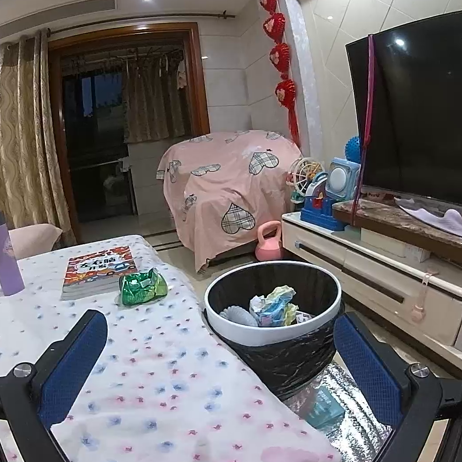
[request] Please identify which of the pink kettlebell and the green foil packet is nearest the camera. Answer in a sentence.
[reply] Between the pink kettlebell and the green foil packet, the one that comes first in depth is the green foil packet.
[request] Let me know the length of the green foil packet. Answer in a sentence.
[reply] The span of the green foil packet along its longest direction is 8.1 cm.
